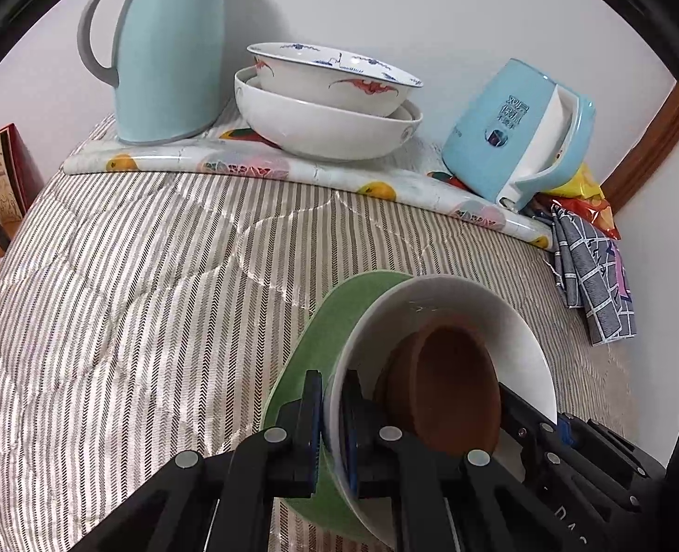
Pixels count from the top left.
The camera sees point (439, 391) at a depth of 12 centimetres.
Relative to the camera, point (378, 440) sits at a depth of 7 centimetres.
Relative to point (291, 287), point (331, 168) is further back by 6 centimetres.
